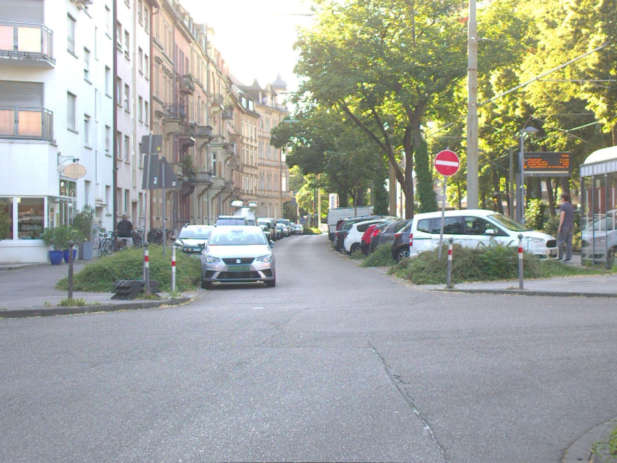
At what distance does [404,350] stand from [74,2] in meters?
37.6

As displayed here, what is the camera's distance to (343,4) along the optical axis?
5276 cm

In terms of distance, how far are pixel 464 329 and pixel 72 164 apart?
34.0 meters

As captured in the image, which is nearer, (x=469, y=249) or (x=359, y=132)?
(x=469, y=249)

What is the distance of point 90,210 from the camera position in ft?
172

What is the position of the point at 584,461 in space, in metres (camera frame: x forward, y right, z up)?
(8.06, 1.68, -1.39)

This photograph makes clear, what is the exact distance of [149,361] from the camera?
13.3m

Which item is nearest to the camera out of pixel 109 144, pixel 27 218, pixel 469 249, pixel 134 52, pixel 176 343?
pixel 176 343

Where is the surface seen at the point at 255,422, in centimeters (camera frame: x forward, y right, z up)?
(946, -38, -136)

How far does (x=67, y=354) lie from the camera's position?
14218mm

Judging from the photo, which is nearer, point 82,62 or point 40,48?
point 40,48

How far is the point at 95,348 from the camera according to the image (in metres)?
14.9

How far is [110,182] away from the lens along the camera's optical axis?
5941 cm

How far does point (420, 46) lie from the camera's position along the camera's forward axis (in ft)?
165

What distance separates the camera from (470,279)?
28630mm

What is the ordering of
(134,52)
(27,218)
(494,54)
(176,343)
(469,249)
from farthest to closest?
(134,52), (494,54), (27,218), (469,249), (176,343)

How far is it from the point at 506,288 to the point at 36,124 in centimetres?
2578

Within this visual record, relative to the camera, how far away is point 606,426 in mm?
9269

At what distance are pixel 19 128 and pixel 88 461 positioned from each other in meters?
39.8

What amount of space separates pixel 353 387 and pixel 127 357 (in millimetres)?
3495

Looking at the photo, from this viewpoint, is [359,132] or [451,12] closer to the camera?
[451,12]

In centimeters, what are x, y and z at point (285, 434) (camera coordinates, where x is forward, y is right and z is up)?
(888, -15, -136)

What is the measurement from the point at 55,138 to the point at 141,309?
2654cm
